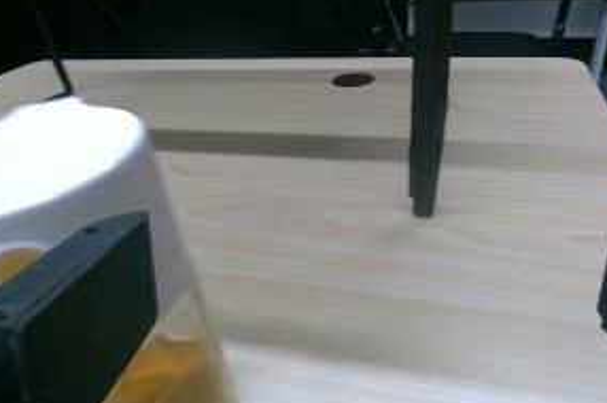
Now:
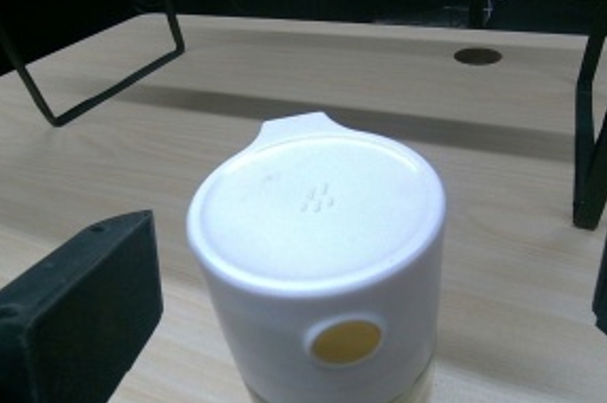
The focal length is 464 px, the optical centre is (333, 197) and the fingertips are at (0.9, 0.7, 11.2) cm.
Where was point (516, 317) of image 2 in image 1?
[354, 300]
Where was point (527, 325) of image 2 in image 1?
[365, 307]
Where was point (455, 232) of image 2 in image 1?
[304, 230]
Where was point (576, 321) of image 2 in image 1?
[420, 298]
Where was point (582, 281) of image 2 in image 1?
[418, 262]
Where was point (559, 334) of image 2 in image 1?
[401, 312]
